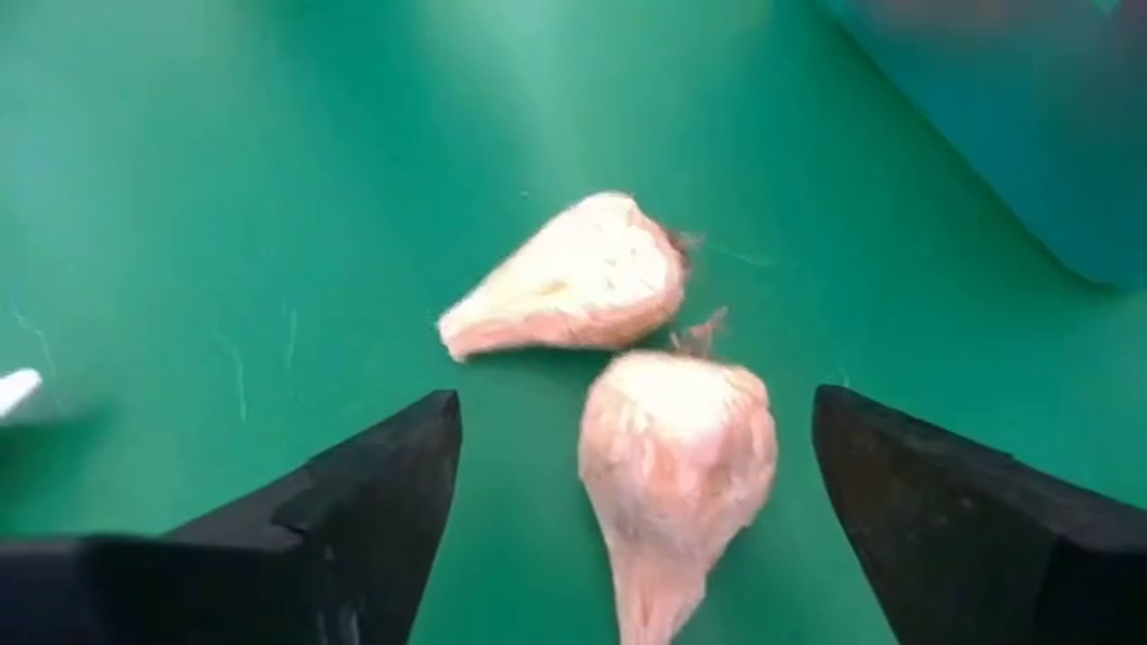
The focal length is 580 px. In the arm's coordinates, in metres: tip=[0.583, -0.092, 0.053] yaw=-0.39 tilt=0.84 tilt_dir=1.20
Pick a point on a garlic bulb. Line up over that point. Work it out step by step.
Garlic bulb: at (586, 287)
Going straight down, the gripper lands at: (620, 445)
Error right in the picture ≈ -0.007 m
Error up in the picture ≈ 0.041 m
Picture right, in the arm's axes = (cos(yaw), sin(yaw)) = (cos(-0.39), sin(-0.39)) = (0.925, -0.380)
Picture up, in the arm's axes = (-sin(yaw), cos(yaw)) = (0.380, 0.925)
Move = error right × picture right + error up × picture up = -0.007 × (0.925, -0.380) + 0.041 × (0.380, 0.925) = (0.009, 0.041) m
Goal = tip + move = (0.583, -0.092) + (0.009, 0.041) = (0.592, -0.051) m
Distance to move = √(0.009² + 0.041²) = 0.042 m
Lined up to begin with (within 0.02 m)? 0.042 ≥ 0.02, so no
